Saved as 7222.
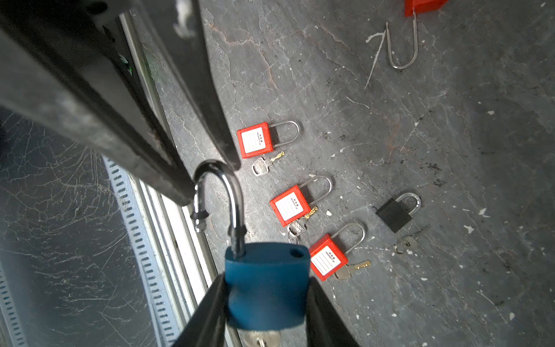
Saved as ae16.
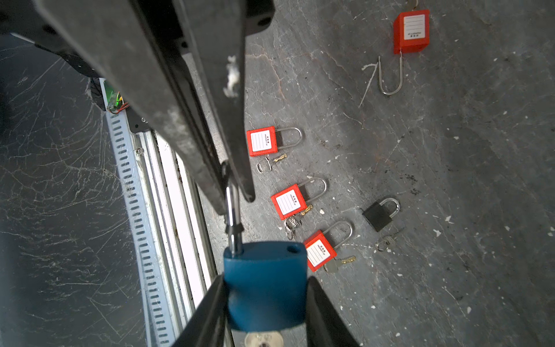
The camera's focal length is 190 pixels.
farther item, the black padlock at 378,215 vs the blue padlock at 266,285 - The black padlock
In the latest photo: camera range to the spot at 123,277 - 35 centimeters
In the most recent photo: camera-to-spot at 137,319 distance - 35 centimeters
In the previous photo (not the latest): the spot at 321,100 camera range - 27 centimeters
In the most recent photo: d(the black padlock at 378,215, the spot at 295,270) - 26 centimeters
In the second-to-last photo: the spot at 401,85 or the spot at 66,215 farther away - The spot at 66,215
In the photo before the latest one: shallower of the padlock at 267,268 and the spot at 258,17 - The padlock at 267,268
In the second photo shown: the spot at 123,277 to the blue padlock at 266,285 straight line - 40 centimeters
